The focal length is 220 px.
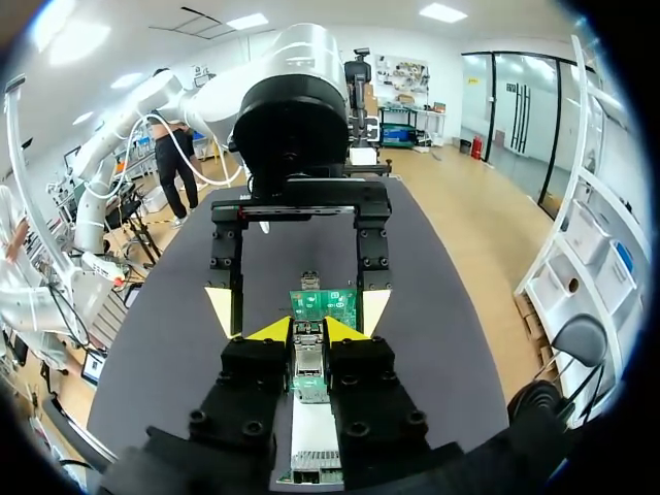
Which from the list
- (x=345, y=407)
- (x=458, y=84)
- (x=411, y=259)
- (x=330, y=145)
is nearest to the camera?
(x=345, y=407)

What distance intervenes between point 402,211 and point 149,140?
381.5 centimetres

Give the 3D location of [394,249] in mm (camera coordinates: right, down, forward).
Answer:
(159, 17, 425)

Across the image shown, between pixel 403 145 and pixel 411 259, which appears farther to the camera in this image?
pixel 403 145

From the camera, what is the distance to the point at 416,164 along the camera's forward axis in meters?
2.831

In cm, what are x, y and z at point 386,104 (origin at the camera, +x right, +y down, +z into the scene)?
(129.4, -253.5, 333.0)

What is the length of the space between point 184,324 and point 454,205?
236.8 centimetres

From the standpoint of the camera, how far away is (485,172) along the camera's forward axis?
2635mm

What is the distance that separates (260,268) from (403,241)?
0.986 feet

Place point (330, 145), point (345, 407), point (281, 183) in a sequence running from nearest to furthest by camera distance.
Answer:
point (345, 407) → point (330, 145) → point (281, 183)

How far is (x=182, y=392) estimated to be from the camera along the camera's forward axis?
0.705 feet

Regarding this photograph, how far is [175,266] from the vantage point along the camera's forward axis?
1.432 feet

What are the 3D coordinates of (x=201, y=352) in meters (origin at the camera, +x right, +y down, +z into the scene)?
(-0.180, 0.174, 0.274)

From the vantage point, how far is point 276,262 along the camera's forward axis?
42.6 cm

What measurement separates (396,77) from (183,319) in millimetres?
4436

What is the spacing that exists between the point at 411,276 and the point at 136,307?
1.871ft

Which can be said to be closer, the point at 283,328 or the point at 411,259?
the point at 283,328

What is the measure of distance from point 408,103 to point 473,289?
3.691m

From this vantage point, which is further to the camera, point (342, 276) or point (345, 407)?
point (342, 276)

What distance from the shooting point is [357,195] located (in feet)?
0.503

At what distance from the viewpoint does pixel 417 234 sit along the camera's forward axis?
454 mm

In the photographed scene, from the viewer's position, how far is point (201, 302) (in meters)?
0.353

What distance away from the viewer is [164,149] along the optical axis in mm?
1530
